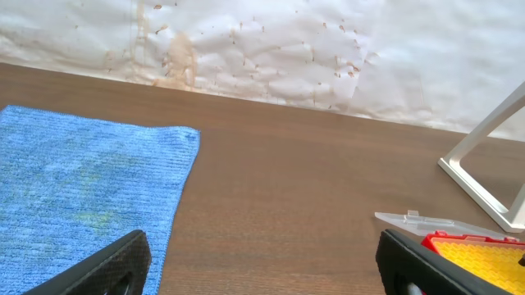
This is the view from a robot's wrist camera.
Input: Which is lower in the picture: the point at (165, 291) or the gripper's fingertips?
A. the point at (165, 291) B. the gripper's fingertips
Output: A. the point at (165, 291)
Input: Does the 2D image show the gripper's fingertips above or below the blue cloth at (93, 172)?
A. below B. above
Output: A. below
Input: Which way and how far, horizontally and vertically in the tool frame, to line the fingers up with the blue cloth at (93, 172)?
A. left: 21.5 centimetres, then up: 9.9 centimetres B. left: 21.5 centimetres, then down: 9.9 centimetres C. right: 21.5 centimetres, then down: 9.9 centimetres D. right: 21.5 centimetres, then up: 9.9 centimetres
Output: B. left: 21.5 centimetres, then down: 9.9 centimetres
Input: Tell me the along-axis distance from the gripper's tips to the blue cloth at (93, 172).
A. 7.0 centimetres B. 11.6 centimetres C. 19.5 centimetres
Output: C. 19.5 centimetres
